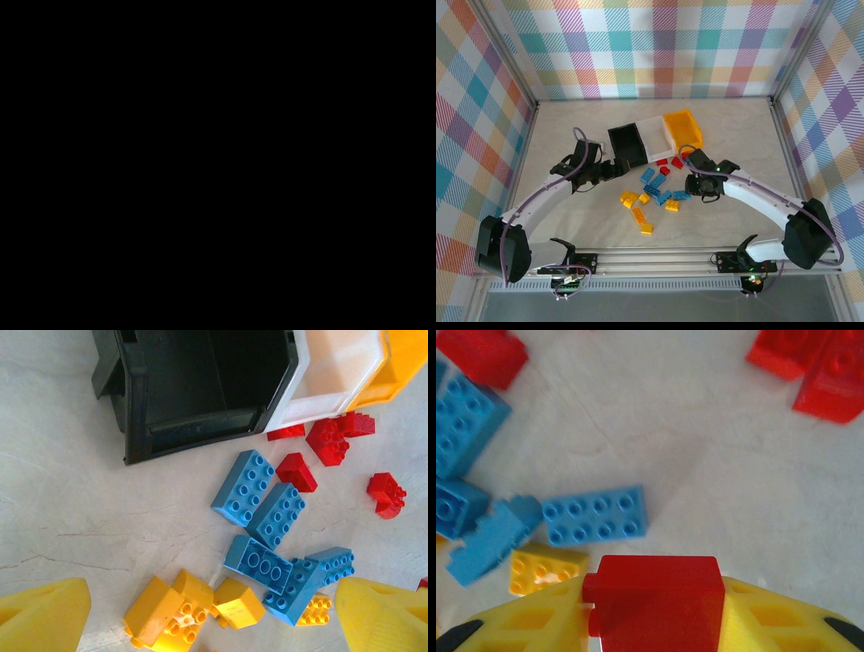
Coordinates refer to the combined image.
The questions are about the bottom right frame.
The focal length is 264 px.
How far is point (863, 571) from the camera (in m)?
0.166
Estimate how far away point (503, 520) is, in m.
0.157
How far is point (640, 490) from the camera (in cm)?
17.2
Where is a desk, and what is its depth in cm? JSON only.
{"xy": [717, 471], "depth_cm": 16.9}
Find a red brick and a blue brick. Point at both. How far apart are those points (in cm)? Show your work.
Red brick: at (657, 591), depth ≈ 7.5 cm
Blue brick: at (595, 515), depth ≈ 16.1 cm
Difference across the image ≈ 3.7 cm
Depth difference = 16.1 - 7.5 = 8.6 cm
Straight-line distance = √(difference across the image² + depth difference²) = √(3.7² + 8.6²) = 9.4 cm
